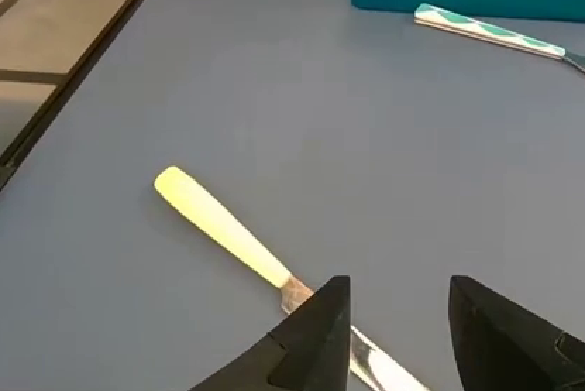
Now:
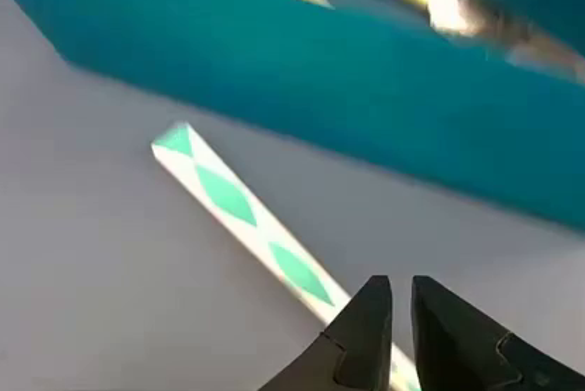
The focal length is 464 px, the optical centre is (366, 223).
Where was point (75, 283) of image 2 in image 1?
[415, 72]
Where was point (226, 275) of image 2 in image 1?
[472, 62]
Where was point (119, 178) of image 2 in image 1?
[410, 43]
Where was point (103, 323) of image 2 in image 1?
[433, 81]
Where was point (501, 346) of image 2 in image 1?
on the gripper
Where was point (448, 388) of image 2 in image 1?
on the gripper
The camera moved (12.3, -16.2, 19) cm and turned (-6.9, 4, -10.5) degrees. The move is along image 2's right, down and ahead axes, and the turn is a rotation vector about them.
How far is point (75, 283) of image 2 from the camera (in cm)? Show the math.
Match in image 1: (415, 72)
Lens distortion: small
Without the rotation = (415, 72) rotated by (6.9, -4, 10.5) degrees = (417, 18)
Shift in x = 417 - 75 = 342 px
Pixels from centre = 417 - 366 = 51 px
Depth = (focal length * move right - pixels from centre * move ahead) / shift = (464 * 12.3 - 51 * 19) / 342 = (5707.2 - 969) / 342 = 4738.2 / 342 = 13.9 cm
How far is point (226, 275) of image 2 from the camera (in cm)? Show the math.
Match in image 1: (472, 62)
Lens distortion: small
Without the rotation = (472, 62) rotated by (6.9, -4, 10.5) degrees = (476, 20)
Shift in y = 20 - 275 = -255 px
Pixels from centre = 20 - 223 = -203 px
Depth = (focal length * move down - pixels from centre * move ahead) / shift = (464 * (-16.2) - (-203) * 19) / (-255) = (-7516.8 - (-3857)) / (-255) = -3659.8 / (-255) = 14.4 cm
